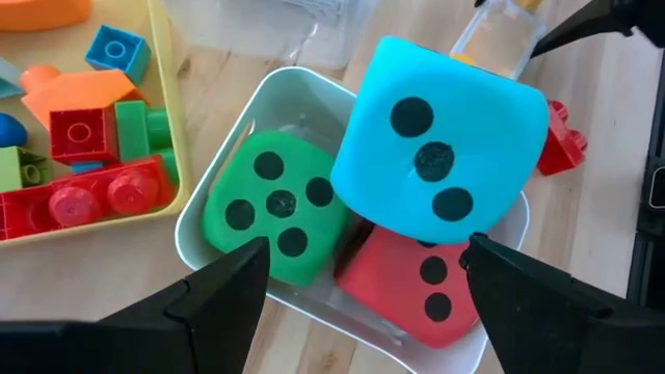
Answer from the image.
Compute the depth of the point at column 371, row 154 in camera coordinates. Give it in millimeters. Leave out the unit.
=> 146
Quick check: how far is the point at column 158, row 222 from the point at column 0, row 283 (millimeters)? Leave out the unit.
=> 112
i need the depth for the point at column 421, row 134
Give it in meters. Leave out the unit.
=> 0.14
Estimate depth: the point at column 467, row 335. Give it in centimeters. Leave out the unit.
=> 21
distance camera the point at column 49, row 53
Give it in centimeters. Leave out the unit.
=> 27
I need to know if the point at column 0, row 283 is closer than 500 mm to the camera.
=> Yes
